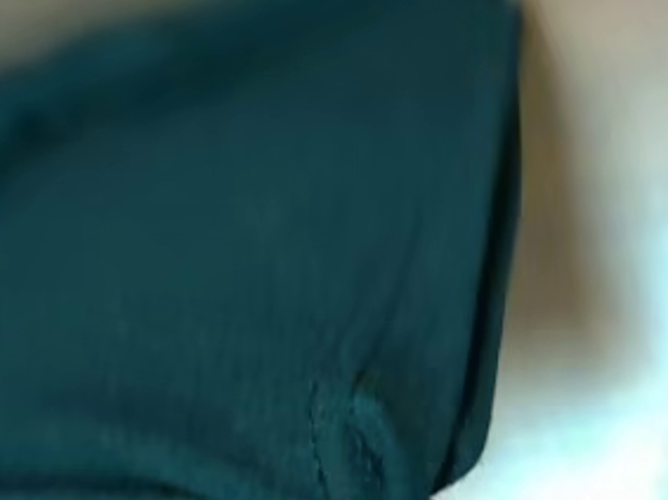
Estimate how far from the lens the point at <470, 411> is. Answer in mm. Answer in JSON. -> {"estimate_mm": 346}
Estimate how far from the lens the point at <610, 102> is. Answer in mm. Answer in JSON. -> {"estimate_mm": 347}
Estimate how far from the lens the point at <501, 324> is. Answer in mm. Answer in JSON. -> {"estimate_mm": 349}
